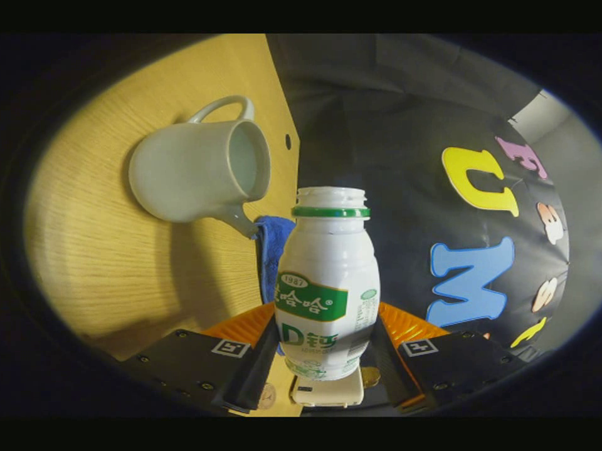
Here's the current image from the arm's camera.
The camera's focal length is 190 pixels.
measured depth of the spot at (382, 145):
53 cm.
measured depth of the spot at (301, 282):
9 cm.
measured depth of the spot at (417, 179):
48 cm.
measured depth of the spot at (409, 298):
42 cm.
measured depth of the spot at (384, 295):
43 cm.
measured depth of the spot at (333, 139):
58 cm.
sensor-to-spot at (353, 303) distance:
8 cm.
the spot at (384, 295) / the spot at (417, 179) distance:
40 cm.
